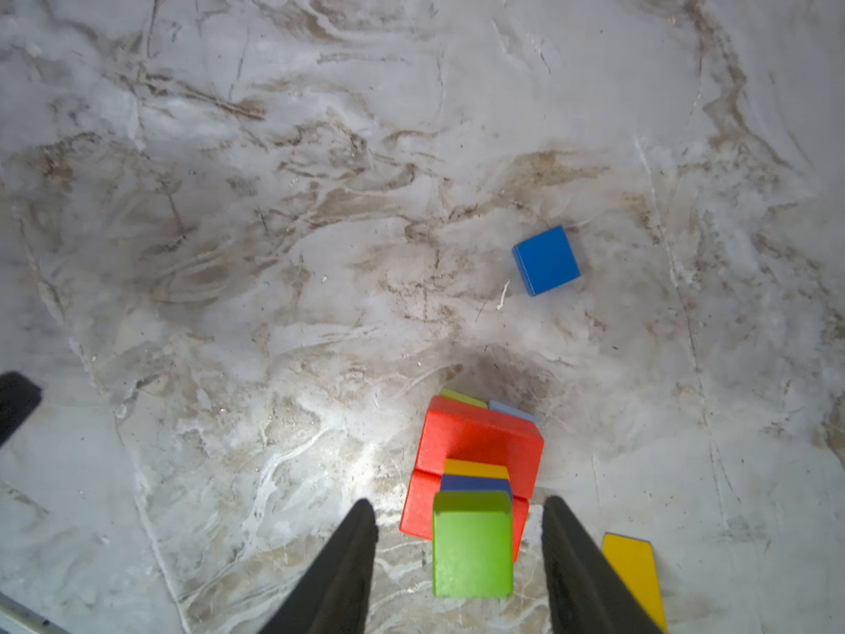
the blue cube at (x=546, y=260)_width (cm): 3.1
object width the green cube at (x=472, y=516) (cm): 2.7
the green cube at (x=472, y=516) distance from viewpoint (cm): 12.4
